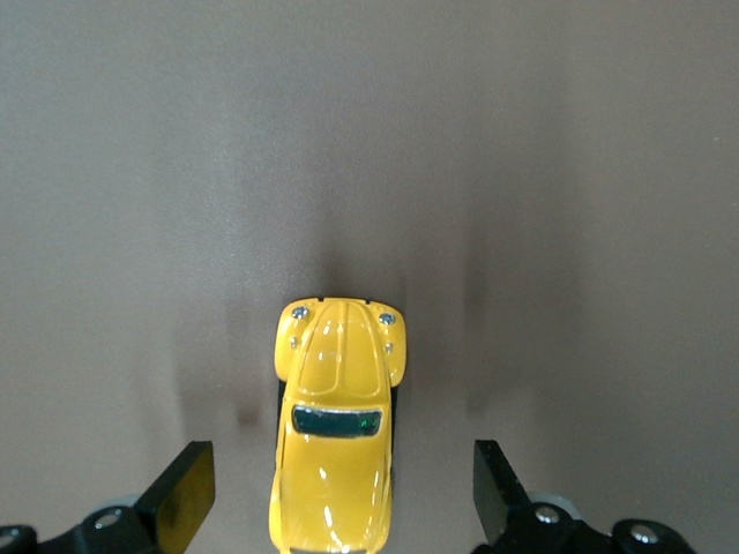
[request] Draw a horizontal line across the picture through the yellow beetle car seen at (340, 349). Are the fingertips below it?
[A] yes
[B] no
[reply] A
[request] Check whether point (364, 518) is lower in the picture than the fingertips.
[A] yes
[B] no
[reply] A
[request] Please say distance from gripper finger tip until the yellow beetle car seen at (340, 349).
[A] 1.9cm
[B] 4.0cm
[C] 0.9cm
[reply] B
